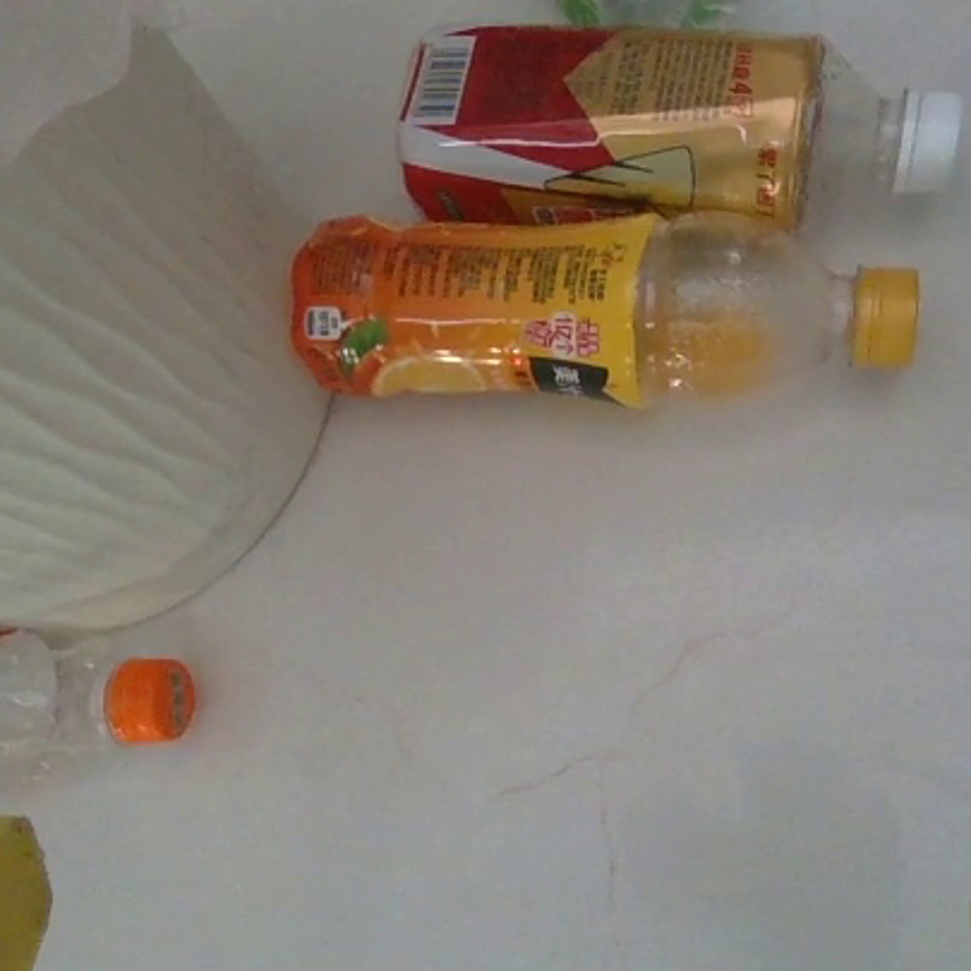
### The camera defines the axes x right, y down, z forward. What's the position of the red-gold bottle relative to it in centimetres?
(4.0, -12.8, 30.0)

